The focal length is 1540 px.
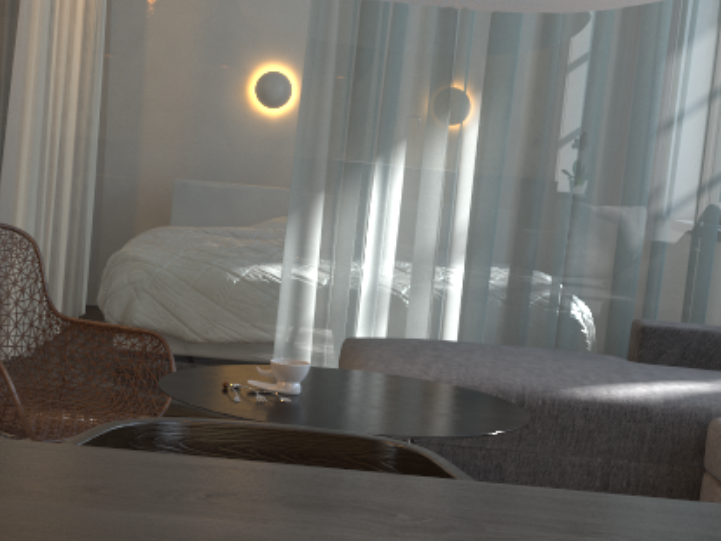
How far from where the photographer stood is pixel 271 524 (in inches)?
58.8

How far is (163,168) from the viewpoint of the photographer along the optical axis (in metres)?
5.27

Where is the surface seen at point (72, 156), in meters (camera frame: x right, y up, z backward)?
(-0.98, 0.39, -5.25)

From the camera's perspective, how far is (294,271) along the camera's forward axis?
531 cm

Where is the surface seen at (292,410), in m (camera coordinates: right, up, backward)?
(-0.14, -0.30, -3.27)

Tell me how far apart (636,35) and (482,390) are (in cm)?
164

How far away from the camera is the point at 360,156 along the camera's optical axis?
208 inches

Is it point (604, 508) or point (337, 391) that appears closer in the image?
point (604, 508)

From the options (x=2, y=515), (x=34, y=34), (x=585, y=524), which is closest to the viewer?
(x=2, y=515)

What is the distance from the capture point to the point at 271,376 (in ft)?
11.5

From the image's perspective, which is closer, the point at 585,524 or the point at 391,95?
the point at 585,524

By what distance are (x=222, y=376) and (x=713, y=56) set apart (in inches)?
95.8

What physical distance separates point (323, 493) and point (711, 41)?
3955 millimetres

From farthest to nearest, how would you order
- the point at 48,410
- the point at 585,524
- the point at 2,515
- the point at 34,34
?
the point at 34,34 → the point at 48,410 → the point at 585,524 → the point at 2,515

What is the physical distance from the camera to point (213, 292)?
531 centimetres

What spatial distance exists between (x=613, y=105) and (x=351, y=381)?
1.95 meters

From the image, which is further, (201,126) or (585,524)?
(201,126)

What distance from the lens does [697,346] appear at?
4991mm

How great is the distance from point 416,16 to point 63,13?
1.19 meters

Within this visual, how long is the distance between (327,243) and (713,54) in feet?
4.75

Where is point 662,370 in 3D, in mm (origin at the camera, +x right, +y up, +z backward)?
(920, -308, -4725)

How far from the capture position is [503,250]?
532 centimetres

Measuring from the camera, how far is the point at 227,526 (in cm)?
147
